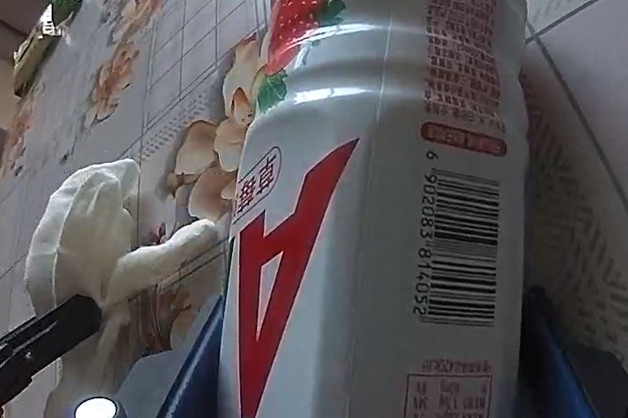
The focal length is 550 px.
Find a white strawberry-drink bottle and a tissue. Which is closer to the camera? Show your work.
White strawberry-drink bottle: pixel (378, 223), depth ≈ 8.6 cm
Tissue: pixel (93, 241), depth ≈ 21.3 cm
Depths: 8.6 < 21.3
Answer: white strawberry-drink bottle
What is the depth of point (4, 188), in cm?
45.1
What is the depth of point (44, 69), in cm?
51.9
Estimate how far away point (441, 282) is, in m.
0.086
